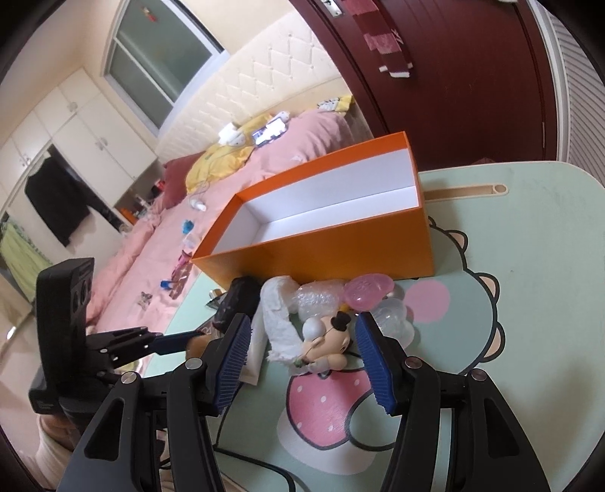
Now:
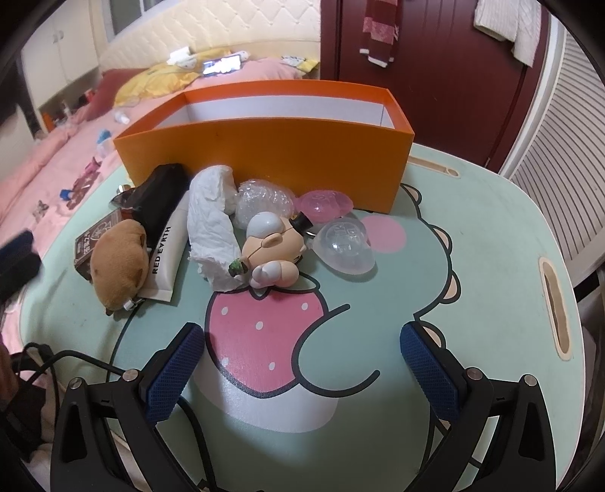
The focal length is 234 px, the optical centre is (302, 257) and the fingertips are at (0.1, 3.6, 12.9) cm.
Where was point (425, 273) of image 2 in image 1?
[467, 333]
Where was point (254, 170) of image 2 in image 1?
[308, 270]
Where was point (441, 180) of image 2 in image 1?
[488, 206]
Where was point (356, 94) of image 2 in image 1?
[380, 148]
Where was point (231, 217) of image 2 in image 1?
[295, 318]
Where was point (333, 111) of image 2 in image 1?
[369, 175]
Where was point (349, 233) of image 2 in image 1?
[385, 318]
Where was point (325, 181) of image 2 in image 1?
[366, 266]
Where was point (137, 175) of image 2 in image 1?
[221, 281]
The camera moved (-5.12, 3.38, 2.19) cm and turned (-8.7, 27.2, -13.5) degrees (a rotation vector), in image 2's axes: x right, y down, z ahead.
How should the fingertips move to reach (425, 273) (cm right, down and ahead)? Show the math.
In image 1: (467, 333)
Lens distortion: too large to triangulate
Depth by eye ~ 13.7 cm
Right of the camera ~ 8.0 cm
Down from the camera ~ 1.0 cm
From the fingertips = (right, down, depth) - fingertips = (8.0, 1.0, 13.7) - (0.1, 3.6, 12.9) = (7.9, -2.6, 0.8) cm
Would the fingertips close on that exact spot? no
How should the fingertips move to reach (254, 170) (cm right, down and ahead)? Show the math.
In image 1: (308, 270)
Lens distortion: small
Without the rotation = (308, 270) rotated by (8.7, -27.2, 13.5) degrees = (191, 220)
Disparity in x = 191 - 254 = -63 px
Pixels from centre = 191 - 302 = -111 px
Depth = (focal length * move right - pixels from centre * move ahead) / disparity = (234 * (-5.12) - (-111) * 2.19) / (-63) = (-1198.08 - (-243.09)) / (-63) = -954.99 / (-63) = 15.2 cm
Right of the camera ~ -3.3 cm
Down from the camera ~ -6.0 cm
From the fingertips = (right, down, depth) - fingertips = (-3.3, -6.0, 15.2) - (0.1, 3.6, 12.9) = (-3.4, -9.6, 2.3) cm
Would the fingertips close on that exact spot? no
